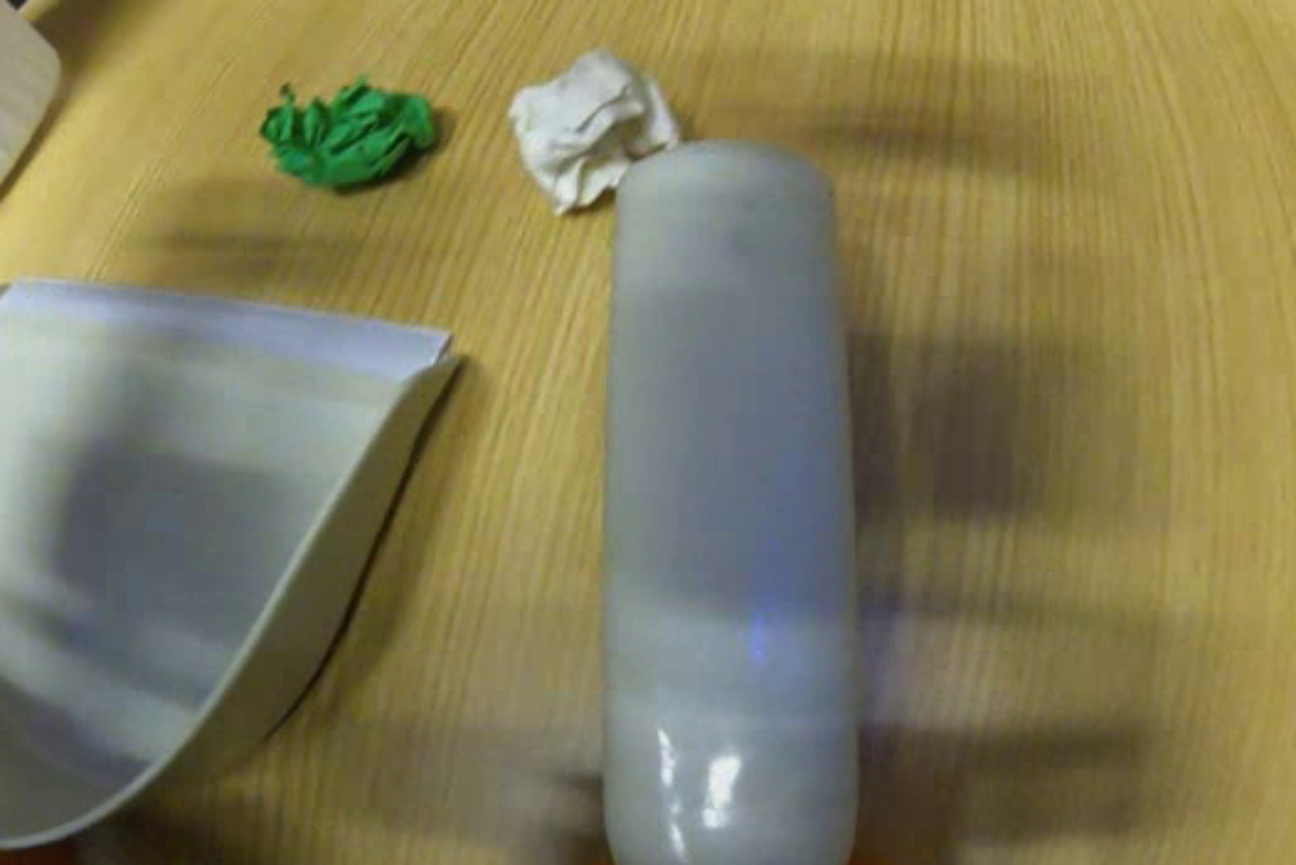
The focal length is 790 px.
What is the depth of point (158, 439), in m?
0.18
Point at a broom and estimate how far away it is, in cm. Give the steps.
Pixel: (723, 523)
Opposite edges: (607, 749), (859, 751)
Apparent size = sqrt((859 - 607)^2 + (751 - 749)^2) = 252 px
Real size ≈ 3.5 cm
Depth = focal length * real size / apparent size = 790 * 3.5 / 252 = 11.0 cm
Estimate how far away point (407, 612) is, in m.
0.16
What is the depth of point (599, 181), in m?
0.17
